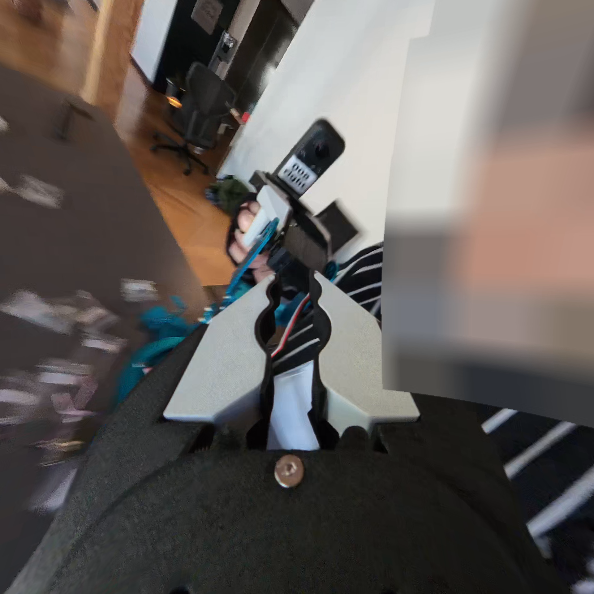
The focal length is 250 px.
If I'm looking through this camera, how far away is the wooden floor @ x=180, y=199?
(A) 1.2 m (B) 0.6 m (C) 5.2 m (D) 2.5 m
Answer: (D) 2.5 m
Could you tell me how far apart the wooden floor @ x=180, y=199 and the blue bracket @ x=257, y=244 really are?
(A) 0.6 m (B) 2.8 m (C) 1.3 m
Answer: (B) 2.8 m
Identify the one closer to the camera: the black office chair @ x=196, y=109 or the blue bracket @ x=257, y=244.
(A) the black office chair (B) the blue bracket
Answer: (B) the blue bracket
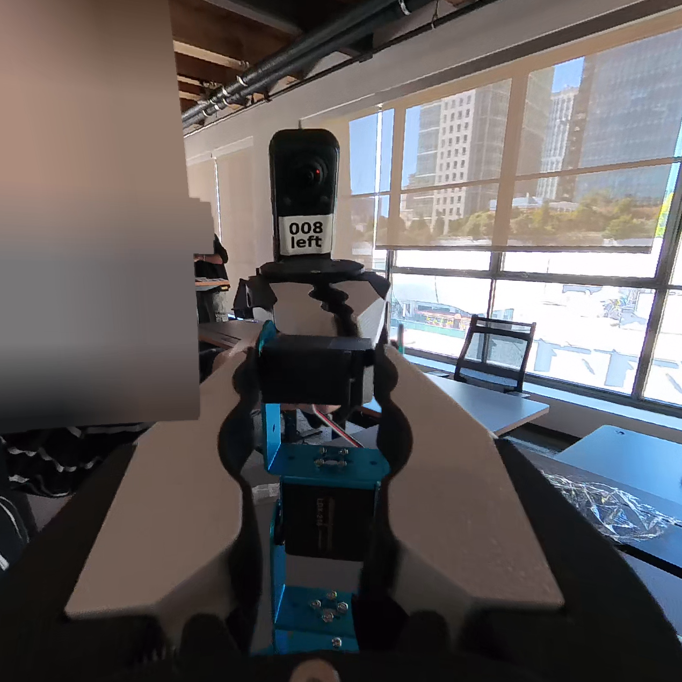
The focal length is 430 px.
If I'm looking through this camera, how far away is the blue bracket @ x=328, y=457?
(A) 0.1 m (B) 0.4 m (C) 0.2 m (D) 0.3 m
Answer: (C) 0.2 m
Could you tell me how far apart the blue bracket @ x=328, y=457 and the spot at pixel x=511, y=233 really are?
(A) 4.0 m (B) 8.6 m (C) 5.9 m
Answer: (A) 4.0 m
Identify the one closer to the camera: the spot at pixel x=370, y=645 or the spot at pixel x=436, y=573.
(A) the spot at pixel x=370, y=645 (B) the spot at pixel x=436, y=573
Answer: (B) the spot at pixel x=436, y=573
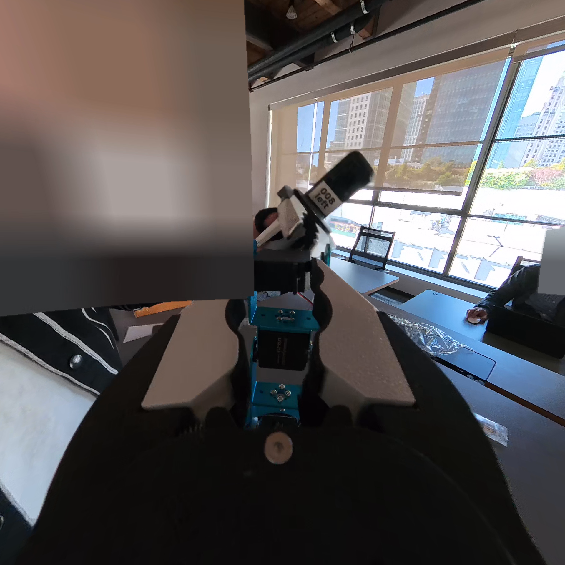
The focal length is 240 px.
If I'm looking through this camera, how far away is the black servo @ x=281, y=348?
(A) 0.2 m (B) 0.1 m (C) 0.3 m
Answer: (A) 0.2 m
Could you tell me how far apart the spot at pixel x=378, y=162 and the black servo @ x=281, y=348 really are?
(A) 2.4 m (B) 4.1 m
Answer: (B) 4.1 m
Identify the one closer to the camera: the dark table @ x=519, y=452 or the spot at pixel x=512, y=31.
(A) the spot at pixel x=512, y=31 (B) the dark table @ x=519, y=452
Answer: (B) the dark table @ x=519, y=452
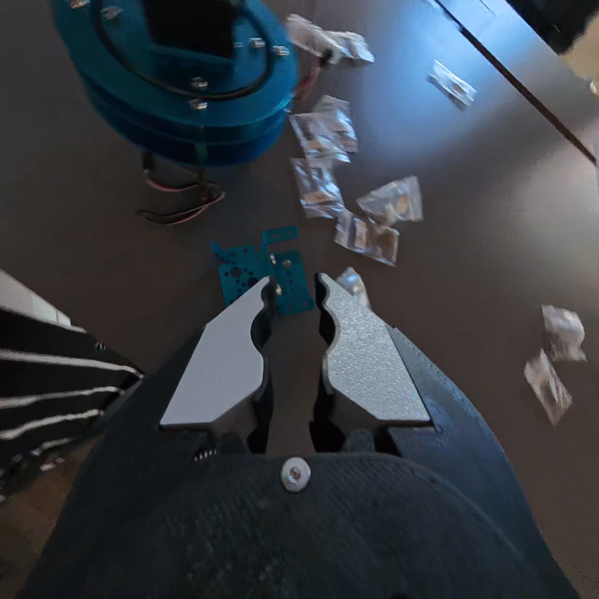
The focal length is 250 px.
If I'm looking through this camera, how far away is the dark table @ x=485, y=227? Measure in meters. Roughly is fine.
Answer: 0.3 m
Could you tell me how far apart the spot at pixel x=561, y=12 and the dark table @ x=485, y=227 really are?
(A) 1.9 m (B) 1.3 m (C) 2.7 m
Answer: (A) 1.9 m
Identify the one closer to the camera: the spot at pixel x=465, y=156 or the spot at pixel x=187, y=117.
(A) the spot at pixel x=465, y=156 (B) the spot at pixel x=187, y=117
Answer: (B) the spot at pixel x=187, y=117
